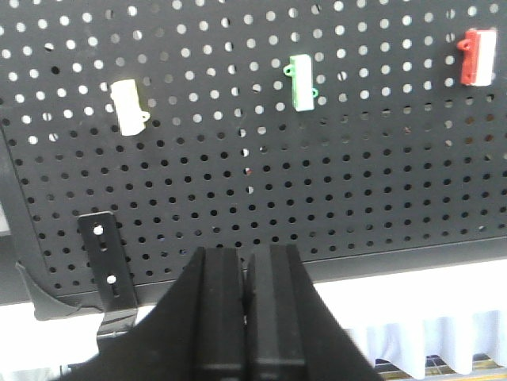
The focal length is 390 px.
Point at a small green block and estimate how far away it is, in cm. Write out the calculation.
Location: (301, 79)
Edges: (296, 54), (302, 110)
Apparent size = sqrt((302 - 296)^2 + (110 - 54)^2) = 56 px
Physical size: about 4.0 cm
Distance = focal length * physical size / apparent size = 390 * 4.0 / 56 = 27.9 cm
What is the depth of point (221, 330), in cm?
7.8
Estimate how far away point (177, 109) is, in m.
0.294
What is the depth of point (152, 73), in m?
0.286
